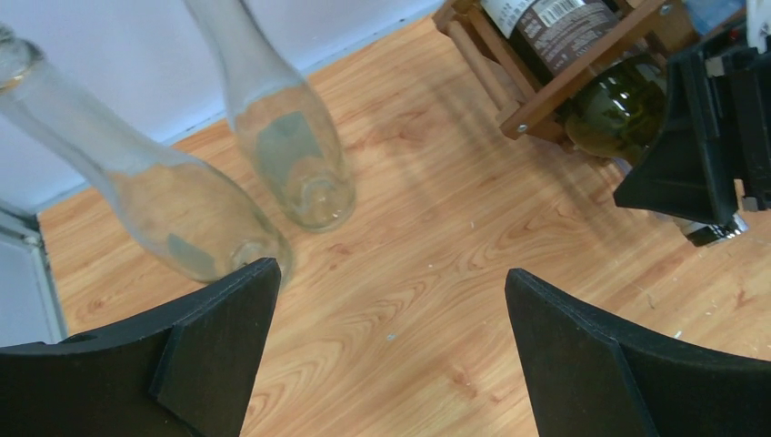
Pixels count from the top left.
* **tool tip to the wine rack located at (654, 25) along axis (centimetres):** 17
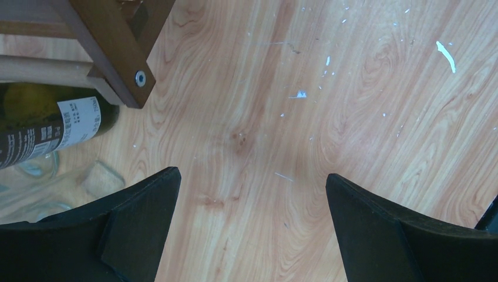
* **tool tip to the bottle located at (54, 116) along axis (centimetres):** 7
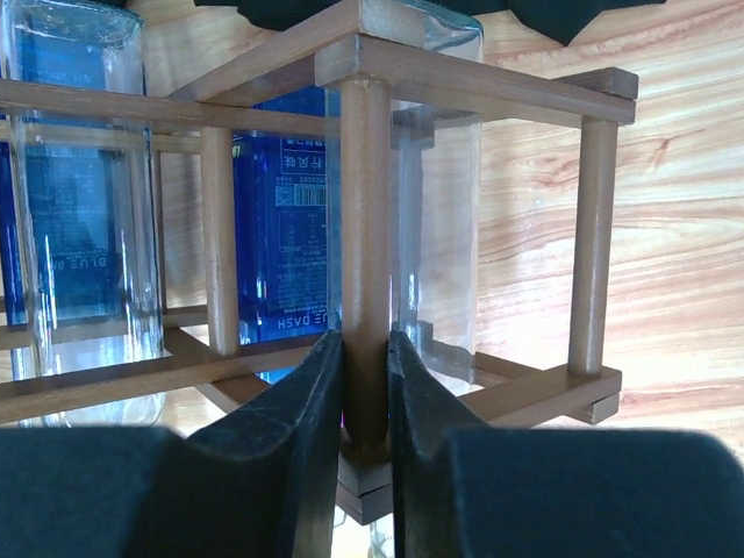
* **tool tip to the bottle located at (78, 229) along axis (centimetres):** 8
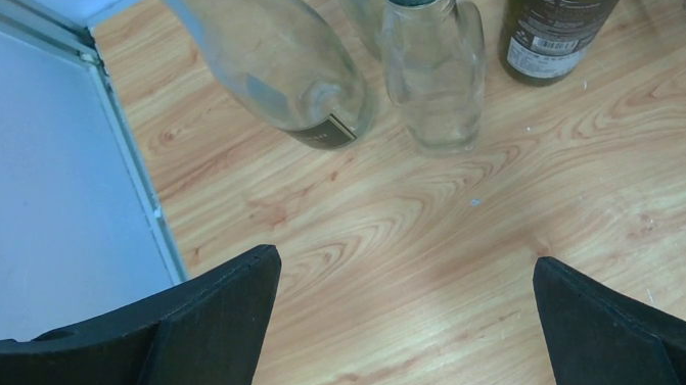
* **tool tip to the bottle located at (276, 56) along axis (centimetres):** 15
